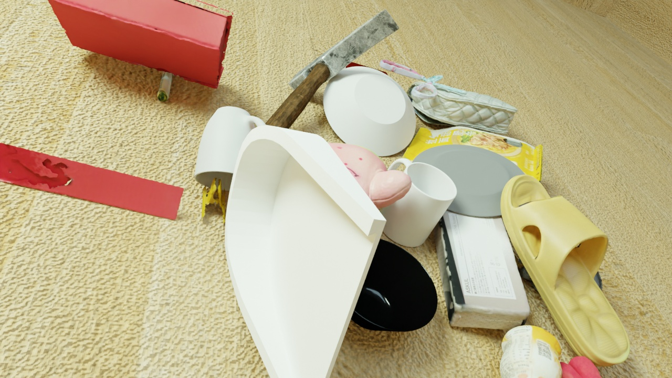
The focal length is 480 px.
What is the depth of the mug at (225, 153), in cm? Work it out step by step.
Endpoints: (243, 109), (202, 185)
Physical size ≈ 10.3 cm
Apparent size = √((243 − 202)² + (185 − 109)²) = 86 px
Distance = focal length × physical size / apparent size = 480 × 10.3 / 86 = 57.5 cm
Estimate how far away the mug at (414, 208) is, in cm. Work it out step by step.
Endpoints: (426, 163), (406, 247)
Physical size ≈ 11.8 cm
Apparent size = √((426 − 406)² + (247 − 163)²) = 86 px
Distance = focal length × physical size / apparent size = 480 × 11.8 / 86 = 65.9 cm
